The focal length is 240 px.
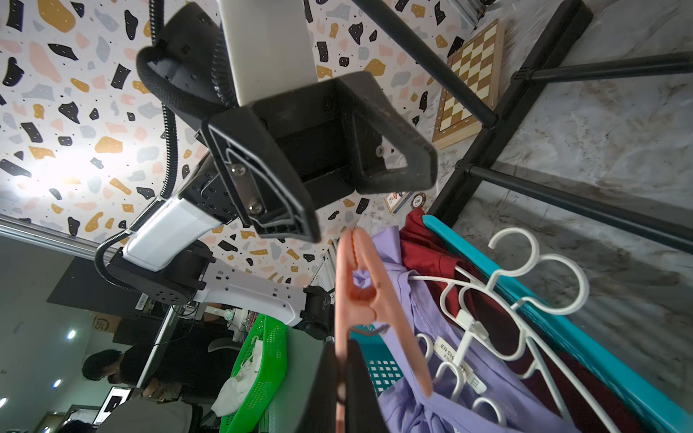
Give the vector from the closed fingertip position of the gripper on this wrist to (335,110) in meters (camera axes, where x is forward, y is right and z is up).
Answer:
(0.045, -0.004, 0.107)

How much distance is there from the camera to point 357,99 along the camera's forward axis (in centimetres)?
12.6

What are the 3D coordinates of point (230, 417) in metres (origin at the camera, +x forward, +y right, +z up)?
(0.824, -0.379, -0.643)

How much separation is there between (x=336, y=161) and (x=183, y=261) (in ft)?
1.178

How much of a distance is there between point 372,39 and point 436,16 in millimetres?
184

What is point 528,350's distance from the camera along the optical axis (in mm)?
215

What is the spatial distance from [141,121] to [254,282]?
1.623 ft

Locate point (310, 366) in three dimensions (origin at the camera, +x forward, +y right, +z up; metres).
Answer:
(0.668, -0.086, -0.389)

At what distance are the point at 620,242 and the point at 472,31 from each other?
2.033 feet

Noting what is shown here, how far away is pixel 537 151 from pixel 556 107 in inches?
2.67

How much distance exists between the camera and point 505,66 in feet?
1.565

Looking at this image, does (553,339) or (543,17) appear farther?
(543,17)

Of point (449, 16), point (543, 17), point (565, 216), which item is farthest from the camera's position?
point (449, 16)

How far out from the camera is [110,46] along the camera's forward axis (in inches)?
21.24

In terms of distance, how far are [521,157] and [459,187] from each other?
96 millimetres

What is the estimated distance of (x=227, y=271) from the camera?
17.18 inches

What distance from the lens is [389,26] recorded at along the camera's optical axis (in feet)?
1.033

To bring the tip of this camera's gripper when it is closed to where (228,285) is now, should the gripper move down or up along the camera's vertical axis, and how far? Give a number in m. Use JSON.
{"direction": "down", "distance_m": 0.064}

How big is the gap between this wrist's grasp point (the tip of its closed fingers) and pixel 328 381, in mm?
24

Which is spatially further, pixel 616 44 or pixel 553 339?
pixel 616 44

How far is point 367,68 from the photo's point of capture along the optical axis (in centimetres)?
66.3

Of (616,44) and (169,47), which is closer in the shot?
(169,47)

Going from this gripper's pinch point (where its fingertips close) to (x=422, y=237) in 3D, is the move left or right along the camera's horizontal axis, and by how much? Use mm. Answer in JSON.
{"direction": "right", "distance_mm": 116}

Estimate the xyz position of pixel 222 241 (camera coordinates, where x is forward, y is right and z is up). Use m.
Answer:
(0.767, -0.376, -0.079)

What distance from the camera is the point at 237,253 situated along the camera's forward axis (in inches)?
31.21

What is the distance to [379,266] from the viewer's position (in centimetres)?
8.6

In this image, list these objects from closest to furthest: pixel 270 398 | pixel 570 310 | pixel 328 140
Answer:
pixel 328 140, pixel 570 310, pixel 270 398
